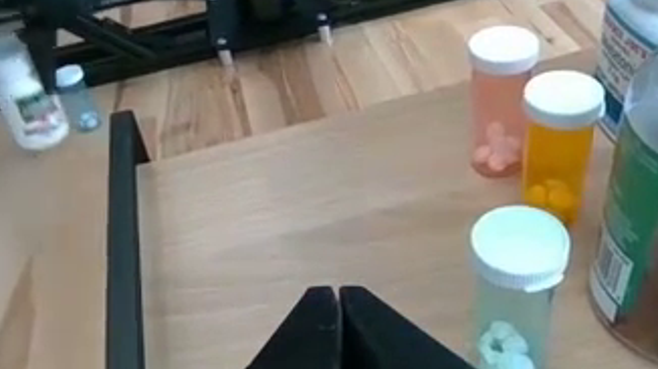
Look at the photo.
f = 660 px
The white lid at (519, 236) would linger in the frame longest under a pan in which direction, right or left?
A) right
B) left
Answer: A) right
Raising the minimum range of a depth filter until one of the white bottle at (31, 109) or the white lid is dropped, which goes first?
A) the white lid
B) the white bottle
Answer: A) the white lid
If you removed whichever of the white lid or the white bottle at (31, 109) is further right in the image, which would remain?
A) the white bottle
B) the white lid
Answer: A) the white bottle
If the items were numbered upward starting from the bottom of the picture, which of the white bottle at (31, 109) or the white lid gets the larger number?
A) the white bottle
B) the white lid
Answer: A) the white bottle
Is the claim 'the white bottle at (31, 109) is nearer the camera than the white lid' false?
A) no
B) yes
Answer: B) yes
